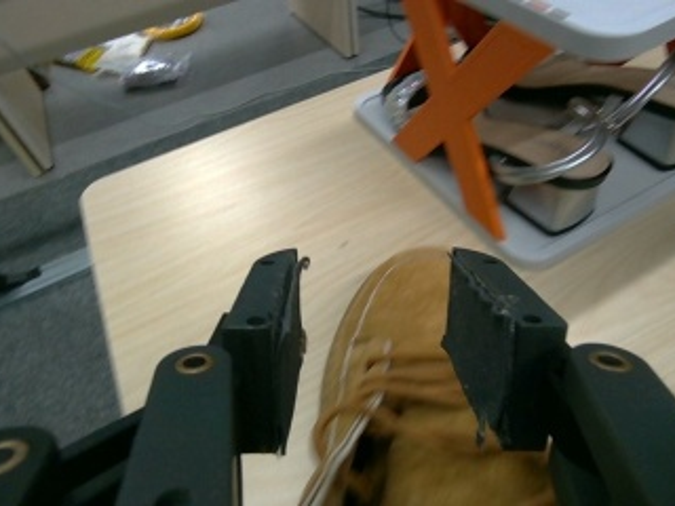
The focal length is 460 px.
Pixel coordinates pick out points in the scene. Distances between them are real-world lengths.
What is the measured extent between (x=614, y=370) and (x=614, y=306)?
283 mm

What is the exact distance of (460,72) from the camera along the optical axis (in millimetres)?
292

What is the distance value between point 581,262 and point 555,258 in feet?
0.072

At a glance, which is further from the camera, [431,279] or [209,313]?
[209,313]

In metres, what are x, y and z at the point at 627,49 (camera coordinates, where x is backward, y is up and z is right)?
(-0.202, 0.091, 0.130)

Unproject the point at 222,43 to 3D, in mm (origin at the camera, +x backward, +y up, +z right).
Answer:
(-2057, 953, -521)

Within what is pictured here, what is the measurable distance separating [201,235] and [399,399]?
254 millimetres

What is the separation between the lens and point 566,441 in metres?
0.068

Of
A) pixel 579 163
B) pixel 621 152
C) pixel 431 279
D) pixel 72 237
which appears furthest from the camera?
pixel 72 237

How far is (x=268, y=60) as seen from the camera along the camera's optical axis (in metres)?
1.905

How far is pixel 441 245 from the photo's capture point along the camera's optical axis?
35.6 centimetres

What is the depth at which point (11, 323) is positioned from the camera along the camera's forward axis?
1.173 metres

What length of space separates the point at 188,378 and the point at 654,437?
0.060 m

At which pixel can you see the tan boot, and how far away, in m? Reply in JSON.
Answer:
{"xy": [408, 420], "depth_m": 0.189}

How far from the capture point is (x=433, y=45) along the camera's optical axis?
30.5 cm

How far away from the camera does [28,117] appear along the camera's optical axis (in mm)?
1593

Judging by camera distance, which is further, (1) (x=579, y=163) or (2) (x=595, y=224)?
(2) (x=595, y=224)

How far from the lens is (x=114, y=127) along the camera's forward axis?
5.596 feet

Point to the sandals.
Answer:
(579, 127)
